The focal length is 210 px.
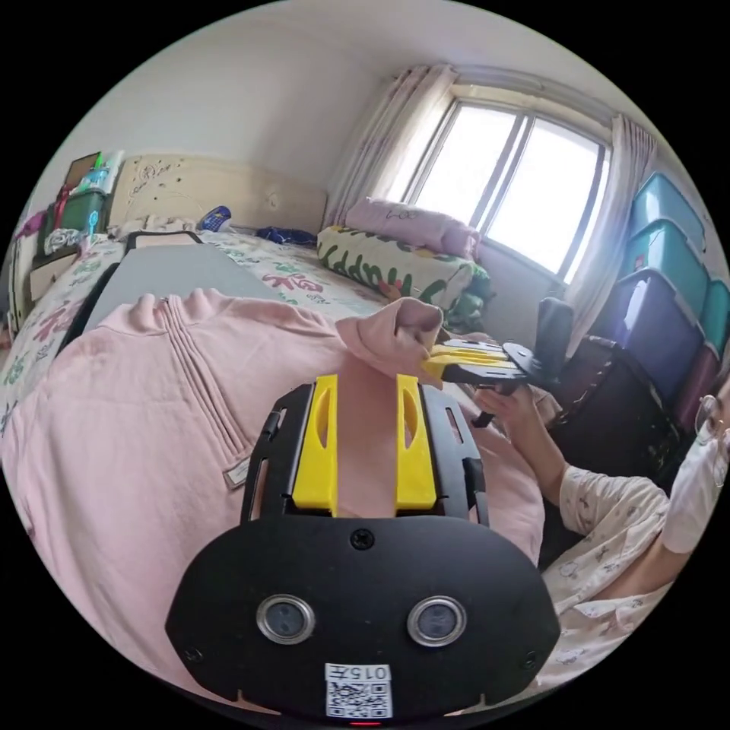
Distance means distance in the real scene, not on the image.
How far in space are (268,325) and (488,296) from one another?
50.97 inches

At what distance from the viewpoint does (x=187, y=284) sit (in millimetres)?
441

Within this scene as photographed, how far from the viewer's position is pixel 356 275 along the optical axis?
1.105 meters

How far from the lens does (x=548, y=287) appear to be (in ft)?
3.390

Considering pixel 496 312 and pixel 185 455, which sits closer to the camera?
pixel 185 455

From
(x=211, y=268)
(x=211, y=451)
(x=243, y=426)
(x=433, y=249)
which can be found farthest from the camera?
(x=433, y=249)

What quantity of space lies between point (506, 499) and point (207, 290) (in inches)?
28.40

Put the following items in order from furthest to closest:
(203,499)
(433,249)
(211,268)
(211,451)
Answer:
(433,249)
(211,268)
(211,451)
(203,499)

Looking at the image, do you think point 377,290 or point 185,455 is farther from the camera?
point 377,290

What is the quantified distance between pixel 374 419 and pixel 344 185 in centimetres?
239.1

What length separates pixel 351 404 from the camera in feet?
1.019

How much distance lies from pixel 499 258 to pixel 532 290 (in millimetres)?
314

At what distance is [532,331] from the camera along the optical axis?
3.732ft

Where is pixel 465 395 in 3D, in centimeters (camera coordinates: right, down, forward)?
(24.9, 6.2, 51.5)

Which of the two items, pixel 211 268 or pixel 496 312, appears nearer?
pixel 211 268

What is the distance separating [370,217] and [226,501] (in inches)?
58.76

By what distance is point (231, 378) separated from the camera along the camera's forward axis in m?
0.254

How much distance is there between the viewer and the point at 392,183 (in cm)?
149.1

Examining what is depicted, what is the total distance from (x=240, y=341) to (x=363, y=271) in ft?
2.969

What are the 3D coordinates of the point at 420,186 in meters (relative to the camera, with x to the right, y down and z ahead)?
(0.509, -1.839, 1.610)

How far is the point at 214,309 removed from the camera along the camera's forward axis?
36.4 cm

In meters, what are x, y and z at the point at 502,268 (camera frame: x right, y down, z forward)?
(0.914, -0.710, 1.194)

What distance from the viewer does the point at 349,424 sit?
279 millimetres
